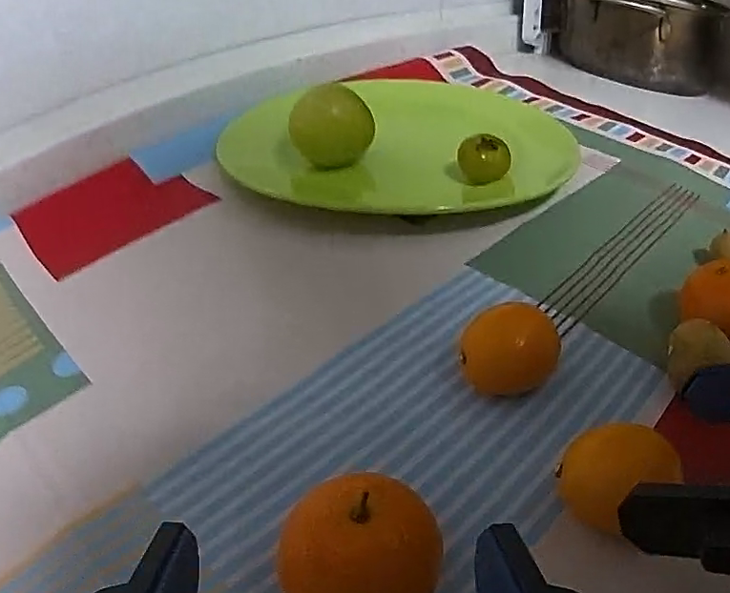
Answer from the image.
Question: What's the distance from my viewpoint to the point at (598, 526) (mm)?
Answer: Close to 145 mm.

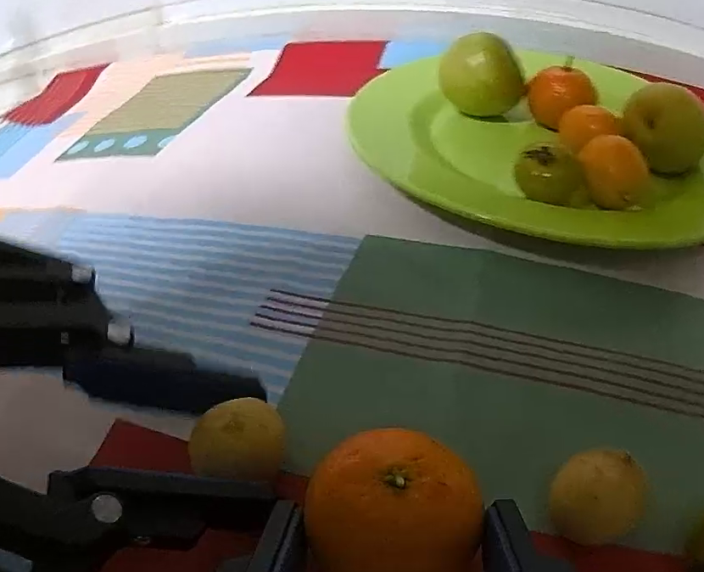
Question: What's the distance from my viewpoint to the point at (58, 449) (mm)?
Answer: Close to 160 mm.

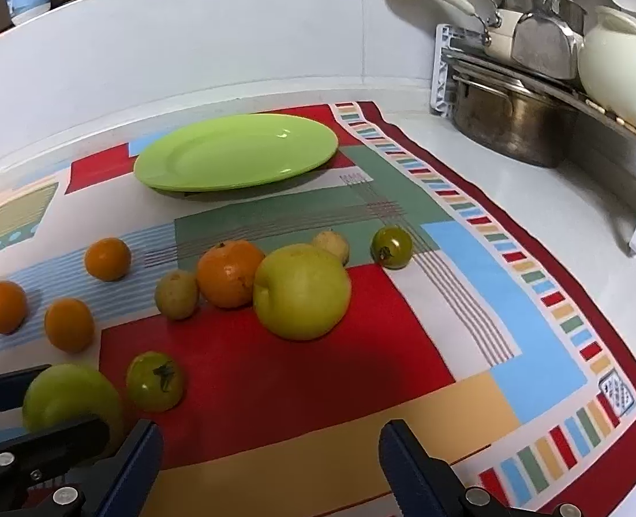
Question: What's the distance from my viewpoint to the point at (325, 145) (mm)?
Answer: Close to 366 mm.

